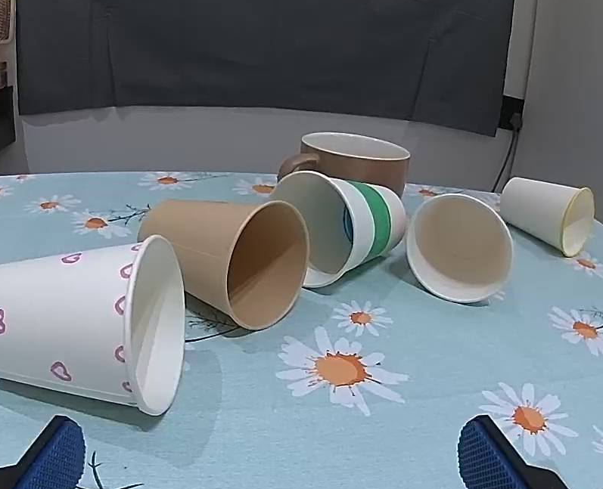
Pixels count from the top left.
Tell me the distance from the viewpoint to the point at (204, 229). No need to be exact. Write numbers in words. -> Twenty-four centimetres.
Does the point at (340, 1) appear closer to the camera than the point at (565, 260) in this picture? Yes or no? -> No.
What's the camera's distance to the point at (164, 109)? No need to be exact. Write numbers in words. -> Ninety-seven centimetres.
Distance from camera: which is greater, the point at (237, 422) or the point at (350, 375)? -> The point at (350, 375).
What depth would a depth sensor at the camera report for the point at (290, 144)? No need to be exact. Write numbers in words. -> One hundred five centimetres.
